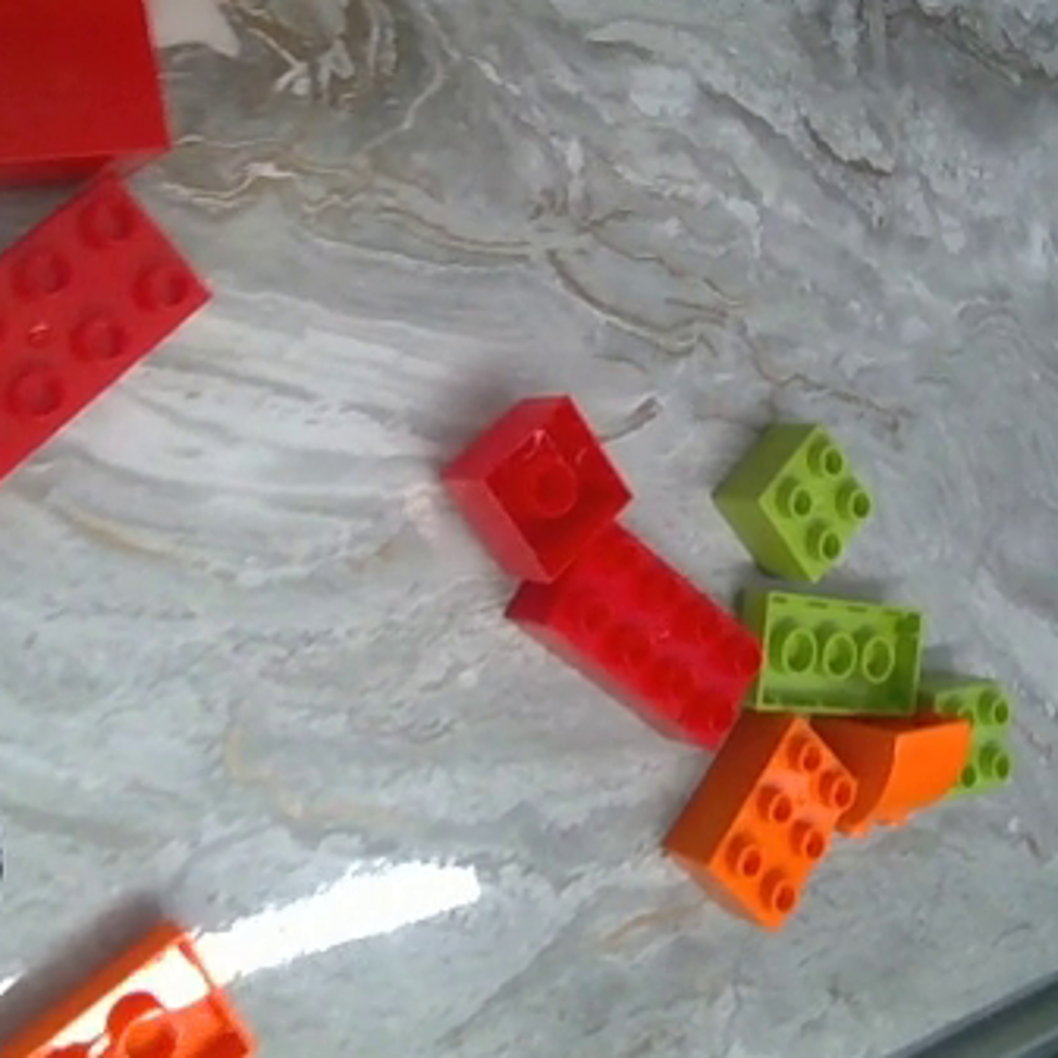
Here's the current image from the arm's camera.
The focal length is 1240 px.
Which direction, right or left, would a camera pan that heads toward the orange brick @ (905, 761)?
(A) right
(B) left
(A) right

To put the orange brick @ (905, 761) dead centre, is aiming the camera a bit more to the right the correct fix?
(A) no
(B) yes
(B) yes

